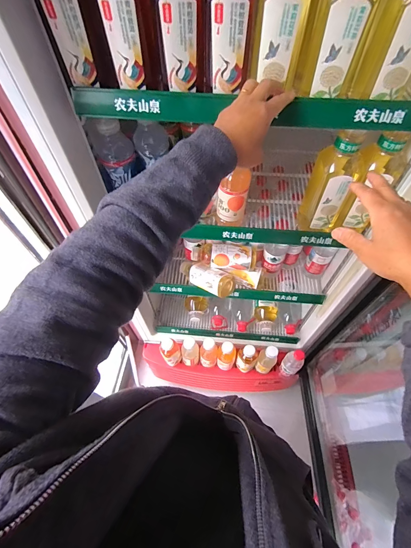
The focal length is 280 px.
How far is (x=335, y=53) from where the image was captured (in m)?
0.358

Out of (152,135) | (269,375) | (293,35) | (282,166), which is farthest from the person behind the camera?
(269,375)

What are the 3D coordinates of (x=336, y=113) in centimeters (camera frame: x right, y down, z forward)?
(18.6, -22.6, 40.2)

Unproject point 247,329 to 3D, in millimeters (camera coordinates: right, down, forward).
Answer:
(164, 220, 1101)

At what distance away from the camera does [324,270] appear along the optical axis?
87.7cm

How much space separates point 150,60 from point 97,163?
0.221 metres

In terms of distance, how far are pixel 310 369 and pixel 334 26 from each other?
0.971 metres

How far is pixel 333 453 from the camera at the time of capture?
0.926 metres

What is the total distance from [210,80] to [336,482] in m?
1.138

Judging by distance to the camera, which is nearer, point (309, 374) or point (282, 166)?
point (282, 166)

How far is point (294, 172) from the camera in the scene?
0.778 m

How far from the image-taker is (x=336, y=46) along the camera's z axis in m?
0.353

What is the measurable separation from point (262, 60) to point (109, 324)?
15.12 inches

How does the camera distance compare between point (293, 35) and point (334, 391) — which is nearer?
point (293, 35)

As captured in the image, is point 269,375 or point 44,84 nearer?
point 44,84

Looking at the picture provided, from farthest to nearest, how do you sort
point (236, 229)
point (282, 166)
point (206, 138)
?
point (282, 166) > point (236, 229) > point (206, 138)

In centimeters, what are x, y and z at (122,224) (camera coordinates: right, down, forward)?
(-7.7, -4.6, 26.4)

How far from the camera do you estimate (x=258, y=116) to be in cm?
33.9

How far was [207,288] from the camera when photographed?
2.621 feet

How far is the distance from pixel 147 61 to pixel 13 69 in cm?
16.8

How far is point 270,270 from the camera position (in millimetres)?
855

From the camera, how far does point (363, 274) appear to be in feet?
2.110

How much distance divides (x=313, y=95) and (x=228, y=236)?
30.7cm
